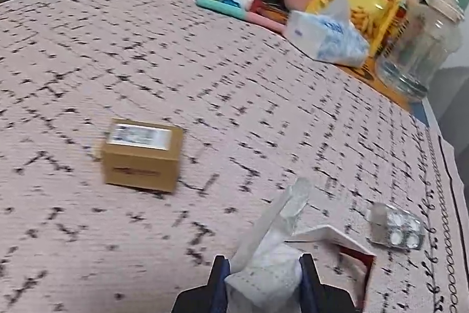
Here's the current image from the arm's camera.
- Q: distance between the small cardboard box located at (142,156) and the silver pill blister pack located at (397,226), in cm?
= 18.0
- width of the silver pill blister pack located at (397,226), in cm?
= 3.1
- what is distance of the small cardboard box to the camera
Report lengths in cm.
= 16.2
- If I drew a straight line from the pink patterned tablecloth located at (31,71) to the tissue pack located at (325,36), how long would it be, in cm?
= 39.6
- Depth-wise, which is further back, the folded white paper or the tissue pack located at (325,36)?
= tissue pack
